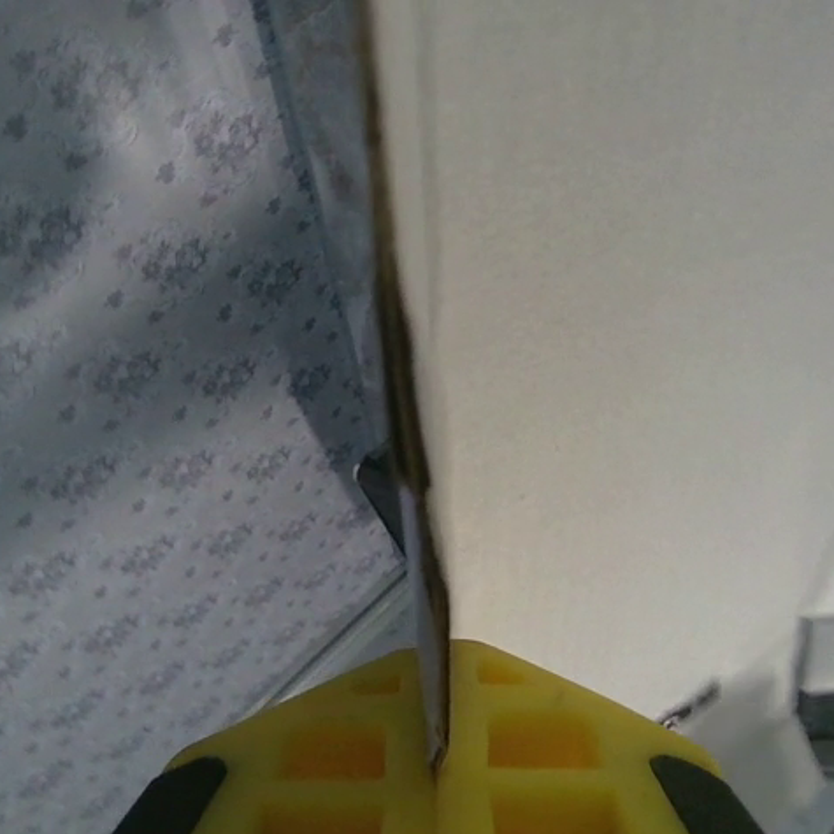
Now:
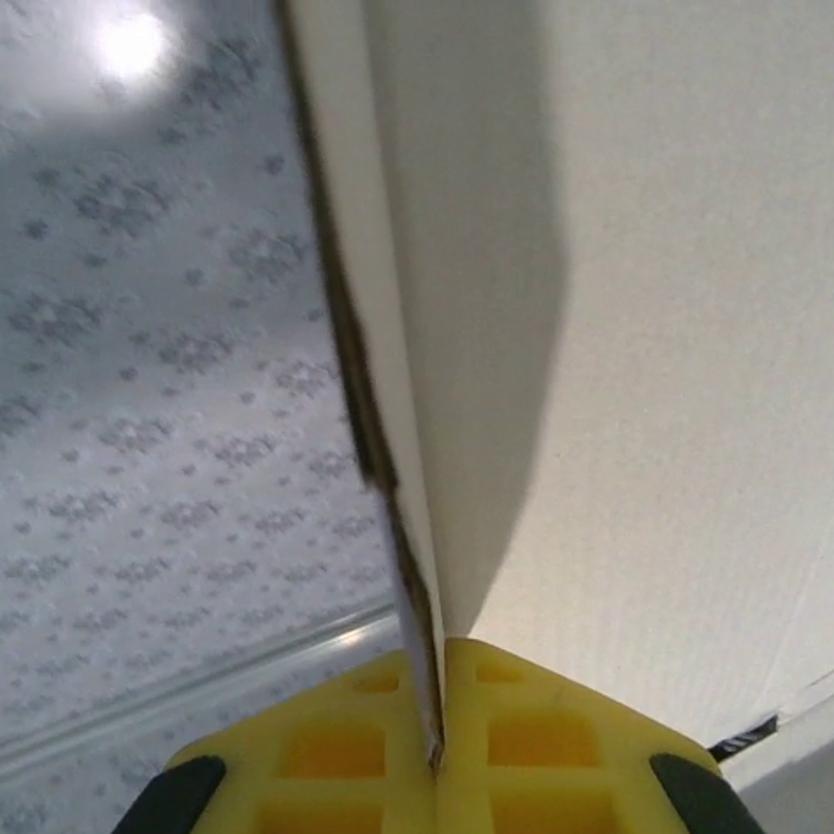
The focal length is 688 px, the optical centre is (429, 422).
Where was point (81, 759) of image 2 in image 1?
out of view
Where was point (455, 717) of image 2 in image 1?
on the gripper
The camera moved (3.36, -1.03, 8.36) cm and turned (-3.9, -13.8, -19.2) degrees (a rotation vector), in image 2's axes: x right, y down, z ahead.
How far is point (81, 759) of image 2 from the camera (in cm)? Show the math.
Match in image 1: out of view, so can't triangulate
Depth by eye ≈ 79.2 cm
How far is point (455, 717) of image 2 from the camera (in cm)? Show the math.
Match in image 1: it moves with the camera, so can't triangulate
Depth by eye ≈ 7.2 cm
